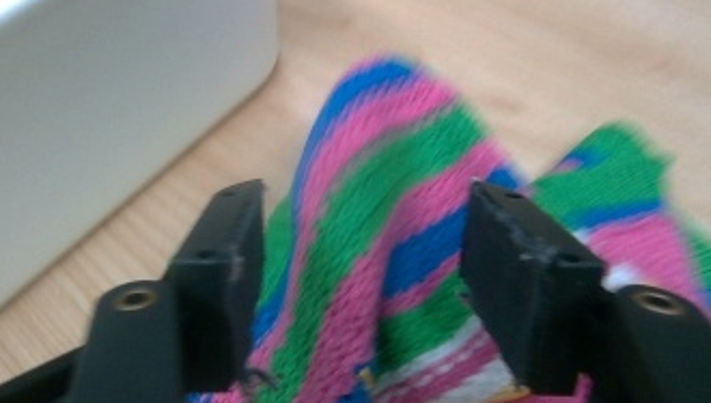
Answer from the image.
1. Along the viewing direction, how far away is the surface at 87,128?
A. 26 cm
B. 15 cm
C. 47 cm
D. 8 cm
B.
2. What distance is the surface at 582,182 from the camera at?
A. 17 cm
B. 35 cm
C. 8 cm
A.
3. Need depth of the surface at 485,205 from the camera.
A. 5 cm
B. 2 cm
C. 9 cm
C.
